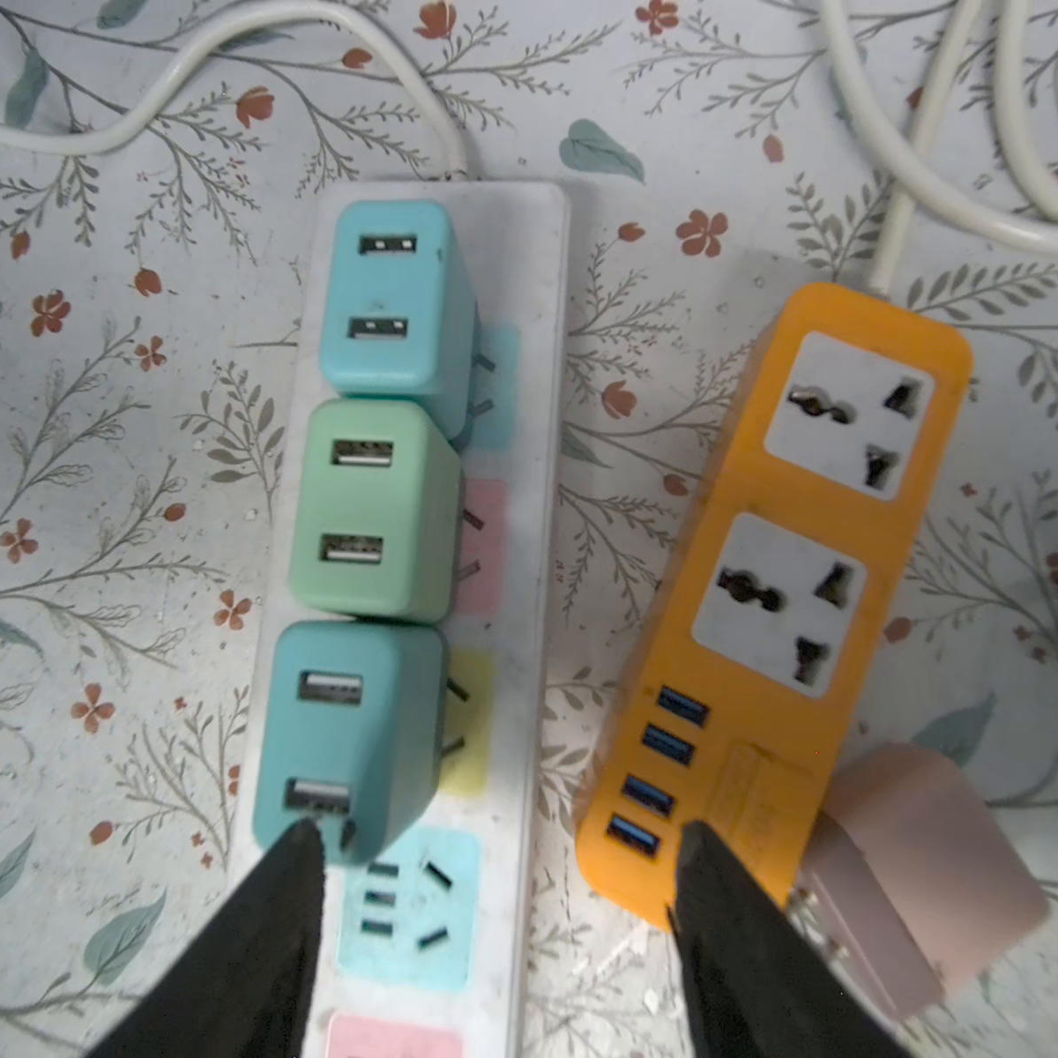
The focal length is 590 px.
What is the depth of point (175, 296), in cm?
21.6
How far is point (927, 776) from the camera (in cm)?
14.5
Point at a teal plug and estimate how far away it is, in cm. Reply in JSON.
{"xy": [351, 755], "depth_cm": 10.9}
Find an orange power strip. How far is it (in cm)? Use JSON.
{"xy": [745, 674], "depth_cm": 14.7}
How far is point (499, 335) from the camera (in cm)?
16.8
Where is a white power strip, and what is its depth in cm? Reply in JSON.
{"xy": [398, 1001], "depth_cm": 14.4}
